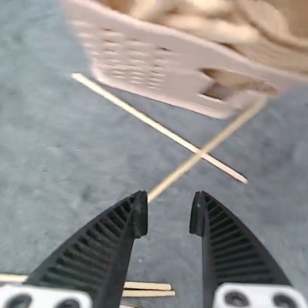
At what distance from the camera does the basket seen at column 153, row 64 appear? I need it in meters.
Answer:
0.183 m
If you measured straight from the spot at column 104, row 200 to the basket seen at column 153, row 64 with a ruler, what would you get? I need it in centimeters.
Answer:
14.6 cm
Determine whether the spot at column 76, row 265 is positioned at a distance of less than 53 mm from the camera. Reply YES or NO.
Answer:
NO
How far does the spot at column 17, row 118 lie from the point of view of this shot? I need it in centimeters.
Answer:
27.3 cm
